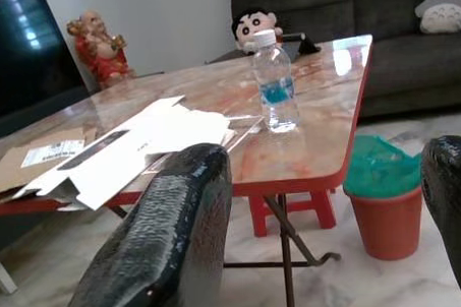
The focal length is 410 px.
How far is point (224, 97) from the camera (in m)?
0.84
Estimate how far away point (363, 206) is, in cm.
131.2
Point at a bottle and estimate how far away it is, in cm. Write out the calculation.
Location: (272, 63)
Edges: (266, 29), (283, 131)
Size in pixels = √((283 − 266)² + (131 − 29)²) = 103 px
True size ≈ 13.3 cm
Distance = focal length × true size ÷ size in pixels = 410 × 13.3 ÷ 103 = 52.9 cm
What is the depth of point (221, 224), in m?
0.08
